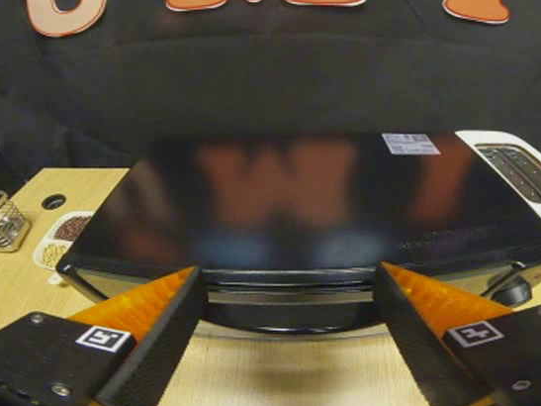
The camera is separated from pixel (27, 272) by 15.4 inches.
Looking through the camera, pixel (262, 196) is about 9.4 inches away.
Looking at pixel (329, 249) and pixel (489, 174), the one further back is pixel (489, 174).
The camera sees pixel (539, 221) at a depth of 7.2 inches.
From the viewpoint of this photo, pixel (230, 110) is 24.7 inches away.
